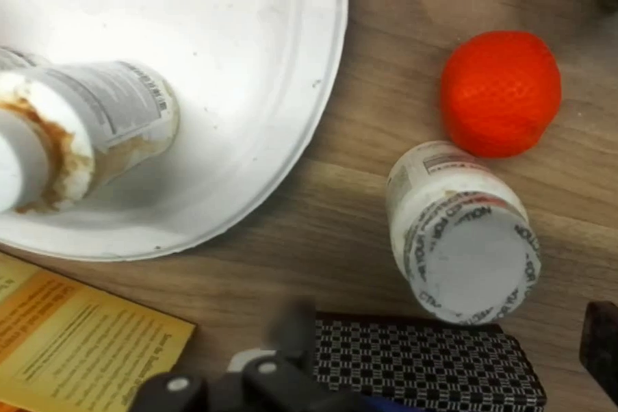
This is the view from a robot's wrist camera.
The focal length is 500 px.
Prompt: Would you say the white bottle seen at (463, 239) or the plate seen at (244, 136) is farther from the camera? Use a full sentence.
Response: Looking at the white bottle seen at (463, 239) and the plate seen at (244, 136), the one further back is the plate.

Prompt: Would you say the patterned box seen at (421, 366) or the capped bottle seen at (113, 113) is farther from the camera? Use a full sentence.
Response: Looking at the patterned box seen at (421, 366) and the capped bottle seen at (113, 113), the one further back is the patterned box.

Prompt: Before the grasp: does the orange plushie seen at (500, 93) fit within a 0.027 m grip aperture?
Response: no

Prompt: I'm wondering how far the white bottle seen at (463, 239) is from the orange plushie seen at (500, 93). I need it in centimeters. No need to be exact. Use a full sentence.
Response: Between the orange plushie seen at (500, 93) and the white bottle seen at (463, 239), the distance is 6 cm.

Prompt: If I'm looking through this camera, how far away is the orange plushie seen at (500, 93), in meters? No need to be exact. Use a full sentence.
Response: The orange plushie seen at (500, 93) is at a depth of 0.17 m.

